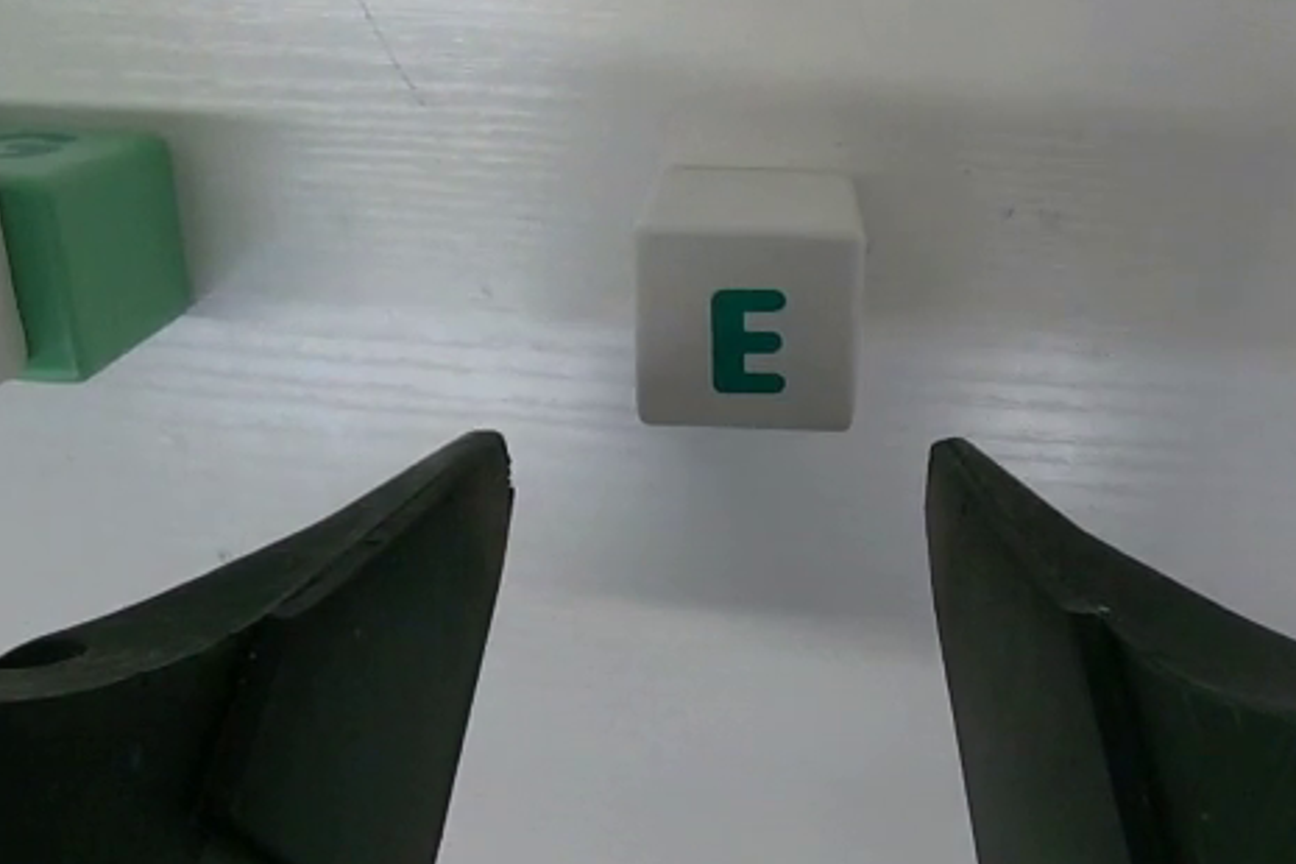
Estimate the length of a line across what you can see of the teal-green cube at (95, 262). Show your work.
Actual size ≈ 3.3 cm
Opposite edges: (54, 131), (124, 351)
Size in the image = √((124 - 54)² + (351 - 131)²) = 231 px
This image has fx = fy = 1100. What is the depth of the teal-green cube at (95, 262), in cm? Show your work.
Distance = focal length · actual size / size in the image = 1100 · 3.3 / 231 = 15.7 cm
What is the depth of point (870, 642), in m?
0.198
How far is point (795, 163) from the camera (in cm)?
16.6
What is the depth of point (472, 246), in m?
0.172
